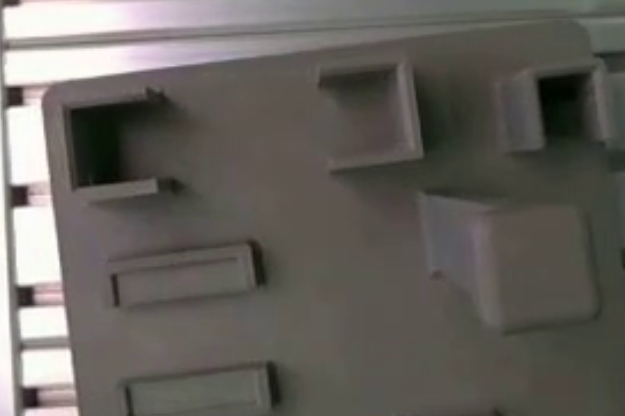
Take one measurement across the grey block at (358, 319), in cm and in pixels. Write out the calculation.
Physical size ≈ 21.7 cm
Edge pixels: (75, 357), (624, 285)
Size in pixels = √((624 − 75)² + (357 − 285)²) = 554 px
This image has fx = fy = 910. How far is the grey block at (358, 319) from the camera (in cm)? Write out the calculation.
Distance from the camera = focal length × physical size ÷ size in pixels = 910 × 21.7 ÷ 554 = 35.6 cm
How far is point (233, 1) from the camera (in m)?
0.365
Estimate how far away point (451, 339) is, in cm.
35.5
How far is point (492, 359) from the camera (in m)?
0.356
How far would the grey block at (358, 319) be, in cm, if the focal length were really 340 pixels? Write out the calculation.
Distance from the camera = focal length × physical size ÷ size in pixels = 340 × 21.7 ÷ 554 = 13.3 cm
